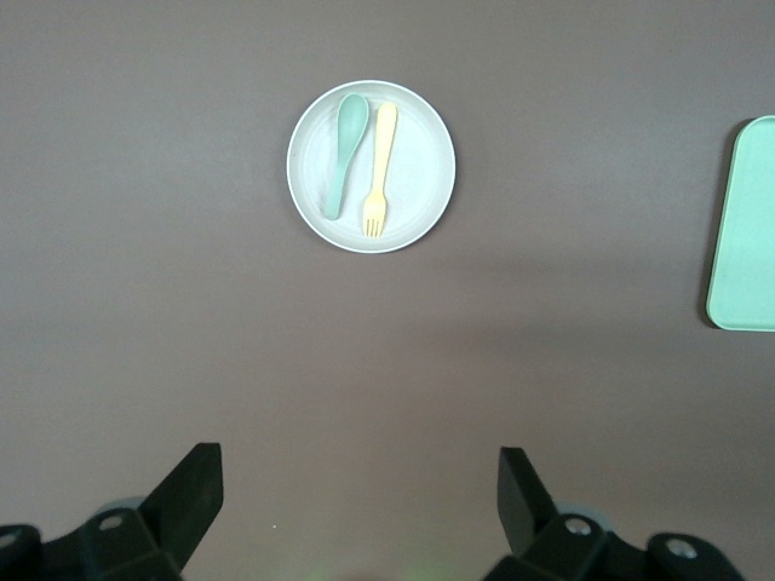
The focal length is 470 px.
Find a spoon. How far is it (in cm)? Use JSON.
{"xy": [354, 108], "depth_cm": 54.6}
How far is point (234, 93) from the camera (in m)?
0.558
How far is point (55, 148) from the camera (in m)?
0.566
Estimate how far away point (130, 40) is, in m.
0.544
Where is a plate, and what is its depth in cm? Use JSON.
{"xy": [420, 168], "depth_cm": 57.4}
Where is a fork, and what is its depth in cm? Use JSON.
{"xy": [375, 206], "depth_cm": 57.6}
